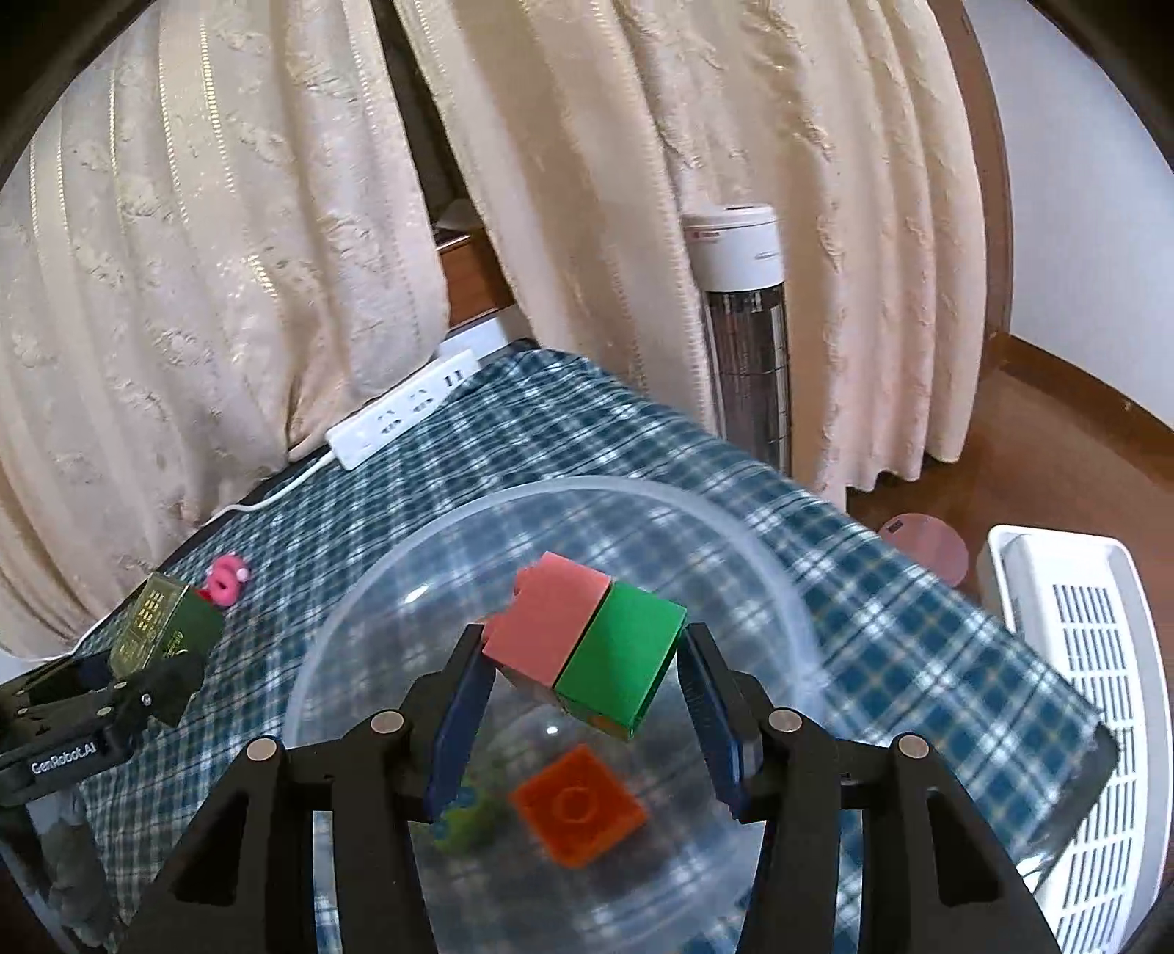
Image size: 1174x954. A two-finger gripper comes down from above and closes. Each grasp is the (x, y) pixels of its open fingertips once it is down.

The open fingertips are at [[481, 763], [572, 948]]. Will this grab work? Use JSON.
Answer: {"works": false, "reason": "slips"}

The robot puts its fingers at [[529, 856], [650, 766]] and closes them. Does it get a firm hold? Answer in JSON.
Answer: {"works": true}

